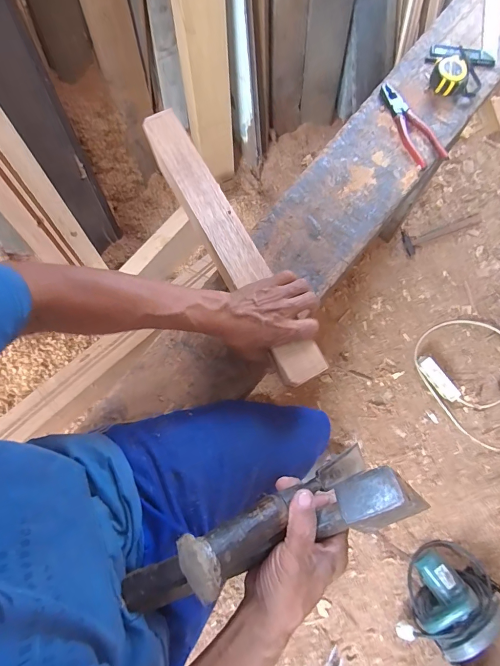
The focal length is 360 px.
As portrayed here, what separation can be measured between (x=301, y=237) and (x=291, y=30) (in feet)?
2.43

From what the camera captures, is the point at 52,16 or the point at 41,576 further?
the point at 52,16

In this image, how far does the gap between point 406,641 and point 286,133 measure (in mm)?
1567

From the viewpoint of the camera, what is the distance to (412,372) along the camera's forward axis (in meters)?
1.21

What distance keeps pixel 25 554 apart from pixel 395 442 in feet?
3.62

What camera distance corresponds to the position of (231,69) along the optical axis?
96.9 cm

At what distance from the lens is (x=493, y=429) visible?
116.1 centimetres

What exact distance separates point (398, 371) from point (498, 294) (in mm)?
443

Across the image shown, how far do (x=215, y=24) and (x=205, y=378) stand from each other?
878 millimetres

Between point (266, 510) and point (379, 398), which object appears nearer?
point (266, 510)

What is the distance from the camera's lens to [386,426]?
3.864 ft

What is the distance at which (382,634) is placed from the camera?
1040 mm

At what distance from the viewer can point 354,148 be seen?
27.68 inches

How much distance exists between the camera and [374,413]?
3.894 feet

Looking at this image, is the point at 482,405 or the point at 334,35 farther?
the point at 482,405

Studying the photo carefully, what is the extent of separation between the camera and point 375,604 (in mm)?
1065

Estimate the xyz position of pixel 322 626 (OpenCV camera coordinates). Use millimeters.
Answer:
(210, 853, 1057)

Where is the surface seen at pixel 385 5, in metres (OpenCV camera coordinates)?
(0.380, -0.916, 1.015)

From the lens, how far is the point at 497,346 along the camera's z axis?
121.8 cm

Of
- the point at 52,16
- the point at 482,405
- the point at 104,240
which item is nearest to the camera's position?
the point at 52,16

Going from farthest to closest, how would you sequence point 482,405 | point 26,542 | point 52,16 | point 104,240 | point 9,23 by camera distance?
point 482,405 → point 104,240 → point 52,16 → point 9,23 → point 26,542

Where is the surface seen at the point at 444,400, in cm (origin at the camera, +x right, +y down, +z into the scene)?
(62.9, 21.7, 117.7)

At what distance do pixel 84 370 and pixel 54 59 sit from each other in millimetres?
620
